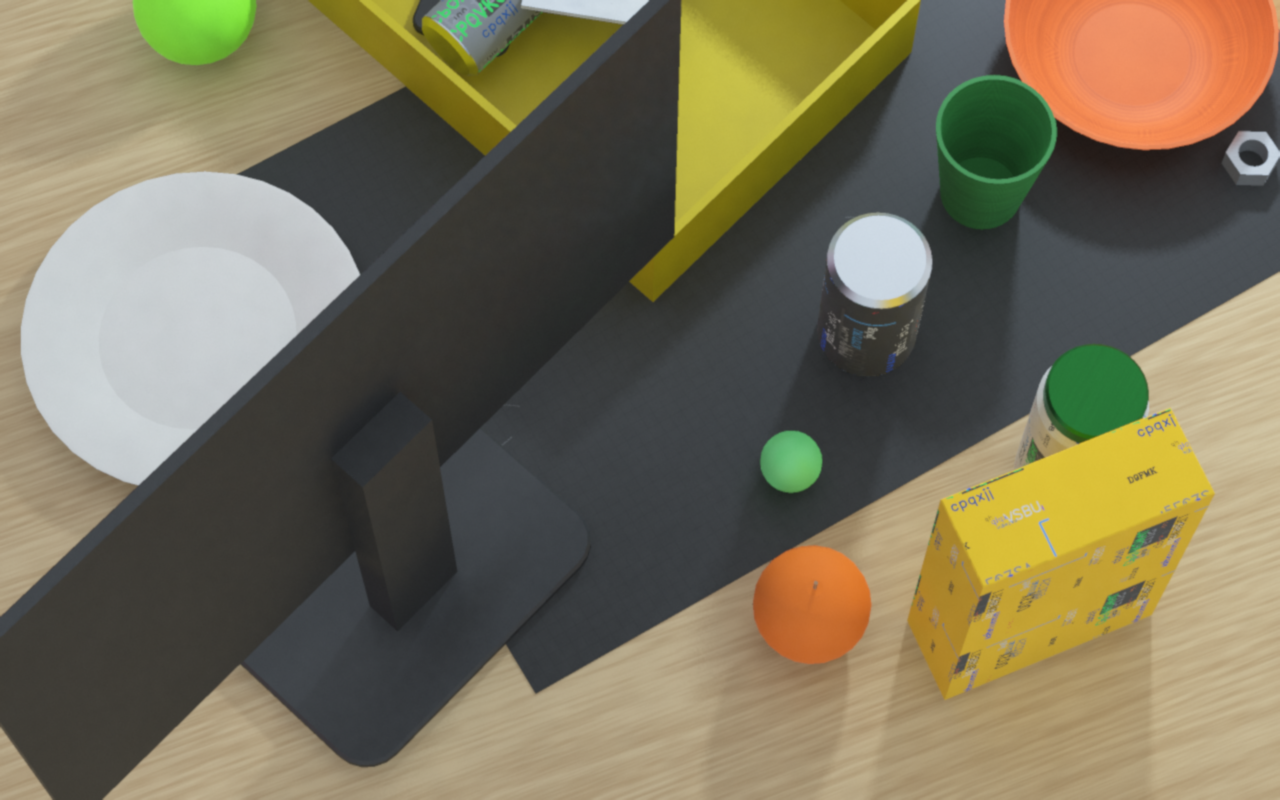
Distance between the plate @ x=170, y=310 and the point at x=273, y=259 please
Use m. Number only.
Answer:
0.08
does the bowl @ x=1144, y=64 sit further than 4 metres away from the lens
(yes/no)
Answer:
no
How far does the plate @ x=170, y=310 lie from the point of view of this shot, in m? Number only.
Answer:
2.05
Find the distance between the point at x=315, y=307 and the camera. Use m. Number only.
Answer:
2.04
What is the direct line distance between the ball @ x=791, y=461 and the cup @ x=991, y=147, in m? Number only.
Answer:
0.27
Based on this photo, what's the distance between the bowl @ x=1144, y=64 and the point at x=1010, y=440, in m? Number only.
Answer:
0.29
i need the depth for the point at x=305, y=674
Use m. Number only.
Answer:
1.95
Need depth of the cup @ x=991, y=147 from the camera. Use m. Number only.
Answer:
2.08
